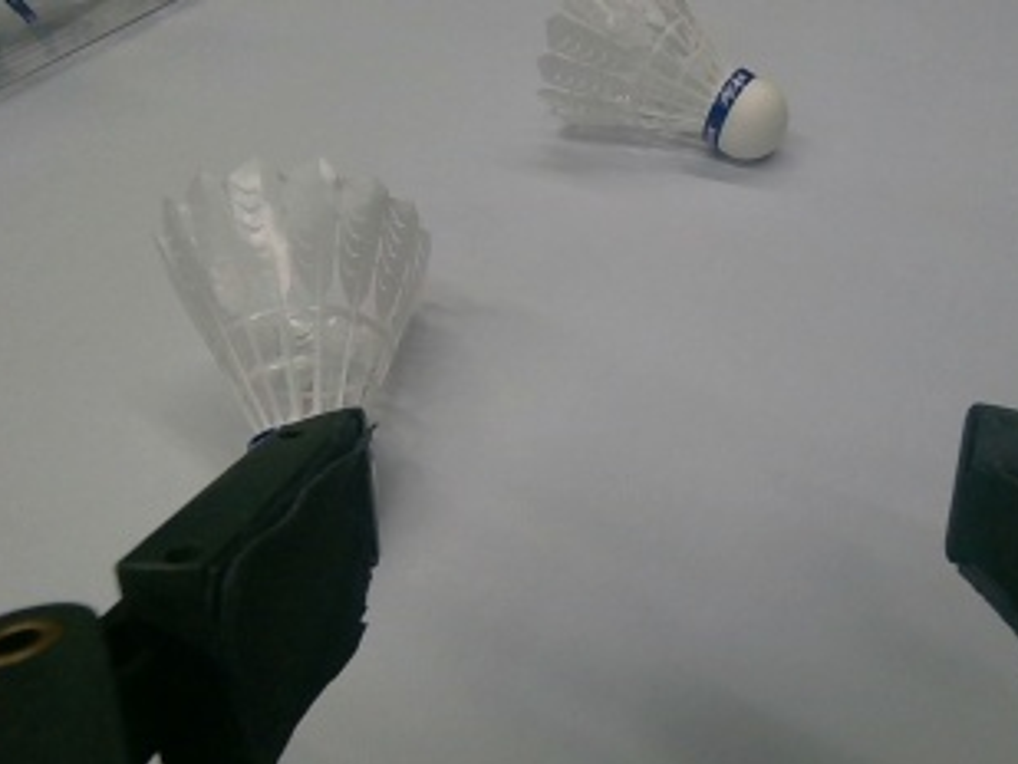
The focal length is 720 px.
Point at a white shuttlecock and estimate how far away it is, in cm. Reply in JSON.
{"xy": [634, 74], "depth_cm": 23.2}
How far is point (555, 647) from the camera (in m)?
0.141
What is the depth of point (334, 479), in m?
0.081
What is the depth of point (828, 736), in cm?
12.6
